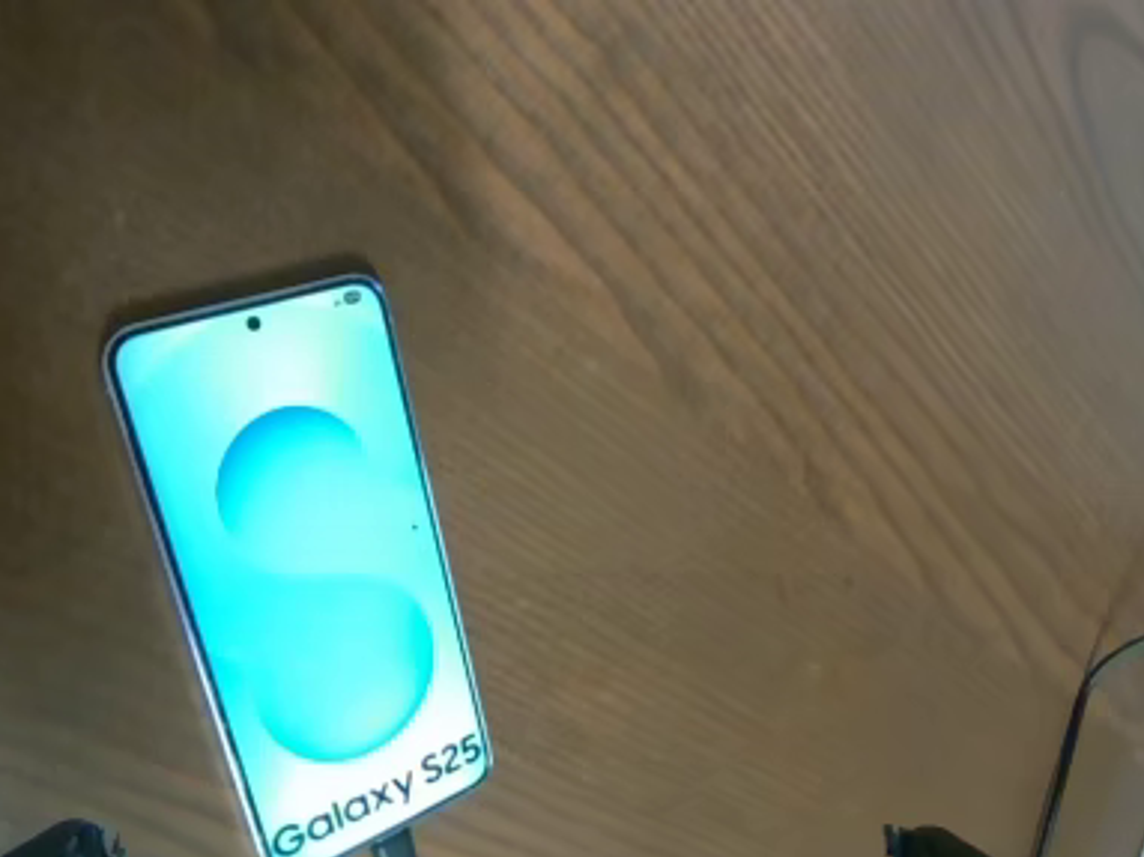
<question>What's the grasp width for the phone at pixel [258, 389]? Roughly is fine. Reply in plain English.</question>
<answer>About 68 millimetres, judging by the image.</answer>
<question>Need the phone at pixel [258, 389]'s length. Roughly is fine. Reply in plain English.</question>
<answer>Looks like 144 millimetres.</answer>
